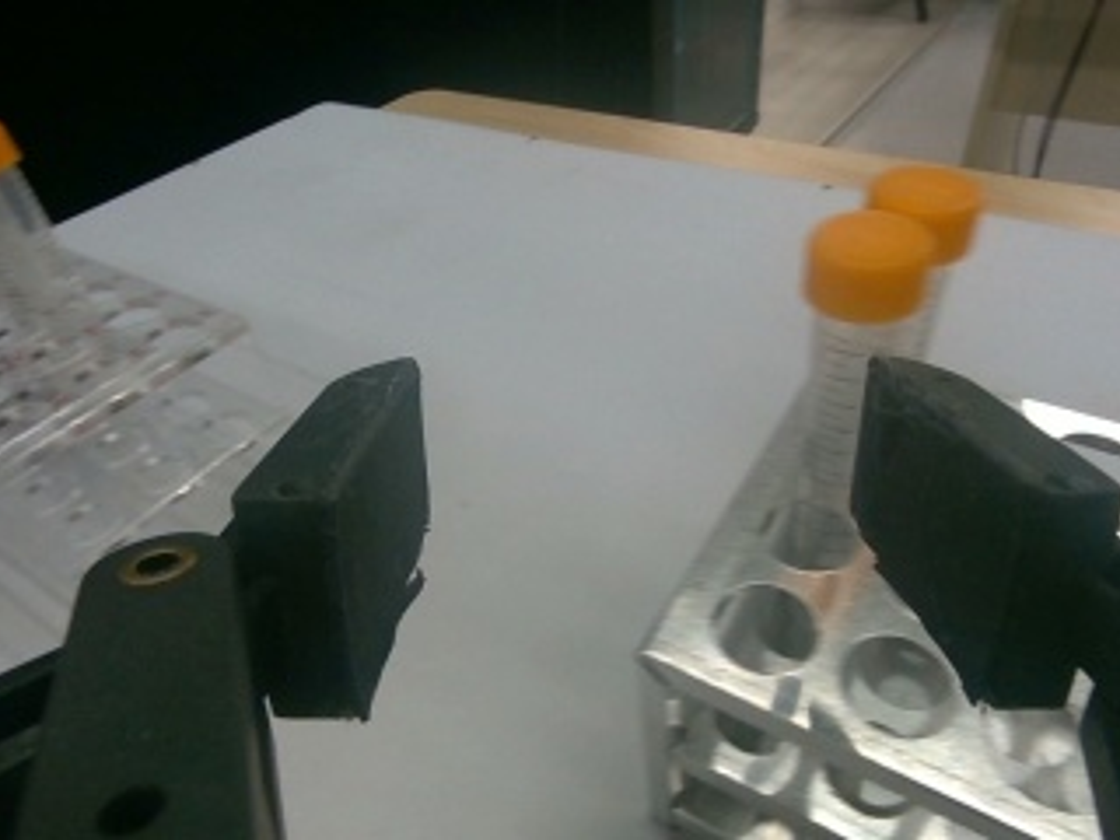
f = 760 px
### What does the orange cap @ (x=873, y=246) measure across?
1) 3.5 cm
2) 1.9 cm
2) 1.9 cm

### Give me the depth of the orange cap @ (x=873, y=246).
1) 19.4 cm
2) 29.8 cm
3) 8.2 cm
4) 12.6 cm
4) 12.6 cm

